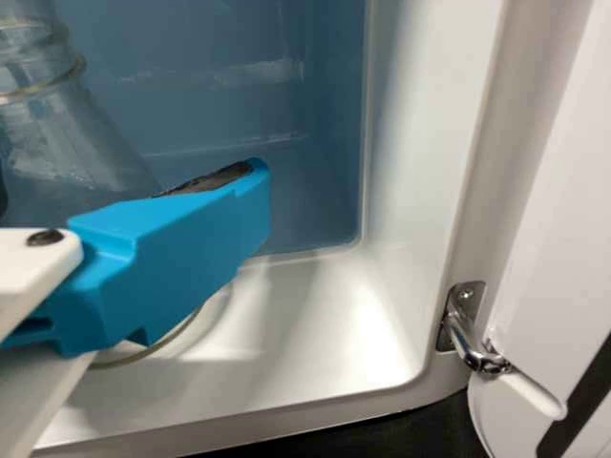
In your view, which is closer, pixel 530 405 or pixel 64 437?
pixel 530 405

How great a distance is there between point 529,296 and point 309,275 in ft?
0.374

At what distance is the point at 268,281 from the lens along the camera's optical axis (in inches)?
8.26

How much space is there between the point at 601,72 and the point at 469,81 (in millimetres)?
27

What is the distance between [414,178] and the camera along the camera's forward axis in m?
0.141

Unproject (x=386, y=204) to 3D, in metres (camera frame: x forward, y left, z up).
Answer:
(0.175, -0.036, 0.011)

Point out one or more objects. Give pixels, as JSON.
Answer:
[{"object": "flask", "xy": [67, 134]}]

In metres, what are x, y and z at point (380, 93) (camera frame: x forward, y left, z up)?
(0.159, -0.030, 0.052)

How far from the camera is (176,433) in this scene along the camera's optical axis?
0.161m

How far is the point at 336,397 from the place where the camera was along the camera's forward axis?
0.531 ft

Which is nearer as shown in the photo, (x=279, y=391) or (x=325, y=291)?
(x=279, y=391)

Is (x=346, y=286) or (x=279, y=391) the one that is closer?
(x=279, y=391)

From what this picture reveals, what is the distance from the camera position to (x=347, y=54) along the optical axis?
0.186 m

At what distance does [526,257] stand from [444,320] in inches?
1.69

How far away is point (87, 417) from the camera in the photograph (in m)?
0.161

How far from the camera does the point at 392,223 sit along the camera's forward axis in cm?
17.0

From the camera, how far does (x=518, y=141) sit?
10.1 cm

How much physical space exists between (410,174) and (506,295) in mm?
50
